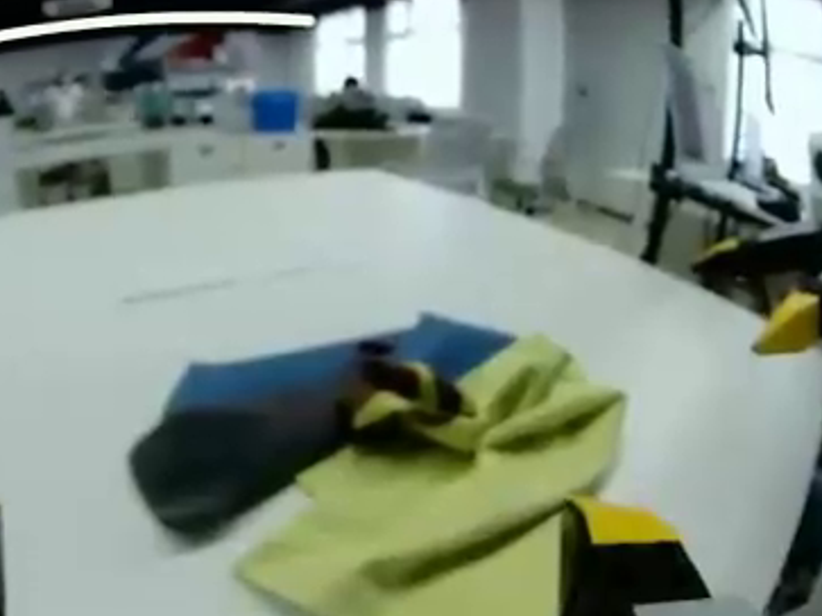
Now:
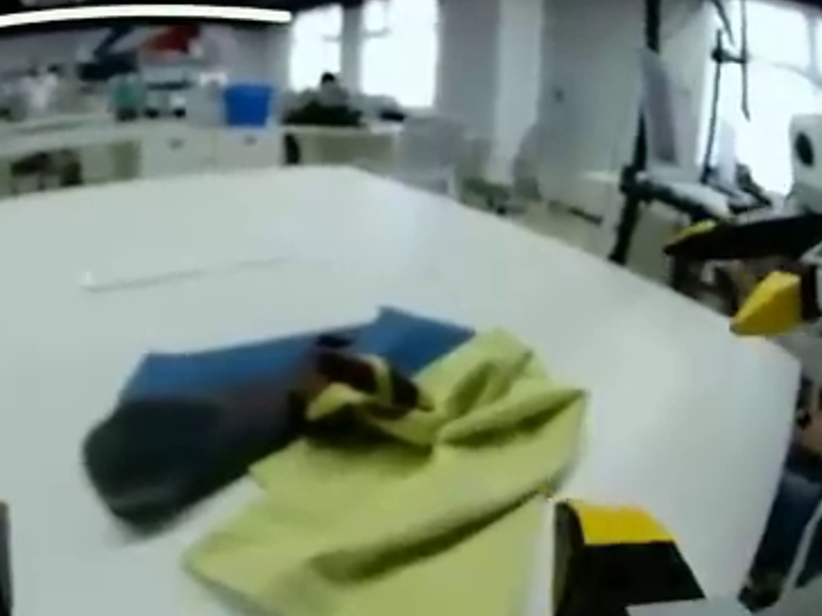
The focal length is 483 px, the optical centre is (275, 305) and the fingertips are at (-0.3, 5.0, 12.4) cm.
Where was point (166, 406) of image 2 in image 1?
[212, 416]
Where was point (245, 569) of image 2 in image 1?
[297, 578]
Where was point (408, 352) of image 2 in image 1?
[450, 358]
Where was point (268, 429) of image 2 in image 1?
[315, 438]
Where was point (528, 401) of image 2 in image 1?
[569, 405]
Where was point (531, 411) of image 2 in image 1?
[572, 414]
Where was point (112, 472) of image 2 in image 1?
[159, 482]
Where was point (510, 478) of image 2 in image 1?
[552, 482]
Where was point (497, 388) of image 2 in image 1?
[537, 392]
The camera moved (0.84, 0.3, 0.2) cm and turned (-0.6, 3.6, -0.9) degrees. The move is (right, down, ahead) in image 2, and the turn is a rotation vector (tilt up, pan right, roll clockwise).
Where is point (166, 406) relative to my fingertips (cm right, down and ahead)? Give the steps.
Match in image 1: (212, 416)
Lens distortion: too large to triangulate
Depth by eye ≈ 28.4 cm
Right of the camera ≈ -6.6 cm
Down from the camera ≈ 6.1 cm
From the fingertips = (right, down, depth) - fingertips = (-6.6, 6.1, 28.4) - (-0.3, 5.0, 12.4) = (-6.3, 1.1, 16.0) cm
Between the fingers? no
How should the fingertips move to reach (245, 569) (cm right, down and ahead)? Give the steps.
Match in image 1: (297, 578)
Lens distortion: too large to triangulate
Depth by eye ≈ 19.4 cm
Right of the camera ≈ -1.3 cm
Down from the camera ≈ 11.9 cm
From the fingertips = (right, down, depth) - fingertips = (-1.3, 11.9, 19.4) - (-0.3, 5.0, 12.4) = (-1.0, 6.9, 7.0) cm
Between the fingers? no
